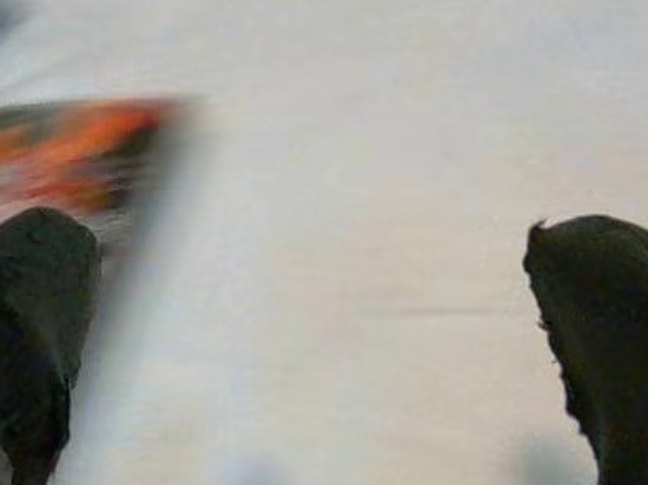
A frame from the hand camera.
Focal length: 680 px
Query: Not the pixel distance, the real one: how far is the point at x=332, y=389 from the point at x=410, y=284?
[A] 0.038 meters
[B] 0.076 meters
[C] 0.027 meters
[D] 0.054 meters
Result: A
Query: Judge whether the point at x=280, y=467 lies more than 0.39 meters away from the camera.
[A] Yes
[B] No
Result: B
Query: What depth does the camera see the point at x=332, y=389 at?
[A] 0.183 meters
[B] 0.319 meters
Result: A
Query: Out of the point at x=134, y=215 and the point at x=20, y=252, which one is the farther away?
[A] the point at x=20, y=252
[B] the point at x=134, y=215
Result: B
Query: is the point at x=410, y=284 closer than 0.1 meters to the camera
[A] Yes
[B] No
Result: B
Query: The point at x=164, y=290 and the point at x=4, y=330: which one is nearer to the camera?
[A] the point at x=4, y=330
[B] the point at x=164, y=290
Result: A
